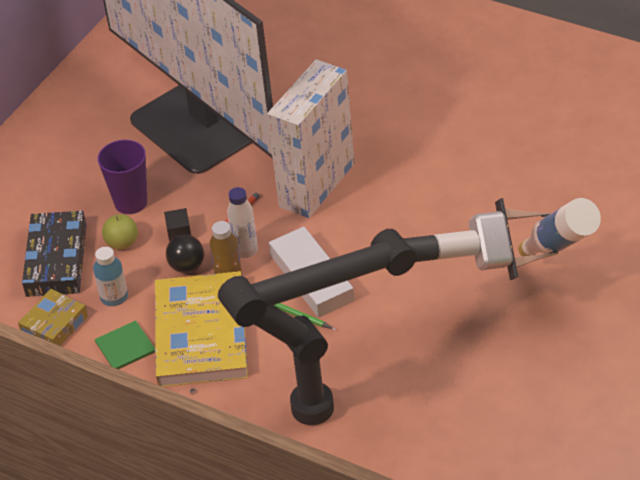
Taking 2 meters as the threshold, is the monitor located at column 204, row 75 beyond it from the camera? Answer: yes
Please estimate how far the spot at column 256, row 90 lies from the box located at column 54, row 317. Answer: 0.51 meters
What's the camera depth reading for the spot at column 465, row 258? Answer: 3.25 meters
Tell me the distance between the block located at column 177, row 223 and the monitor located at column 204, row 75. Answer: 0.28 meters
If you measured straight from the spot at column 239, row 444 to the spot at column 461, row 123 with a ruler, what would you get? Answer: 1.15 meters
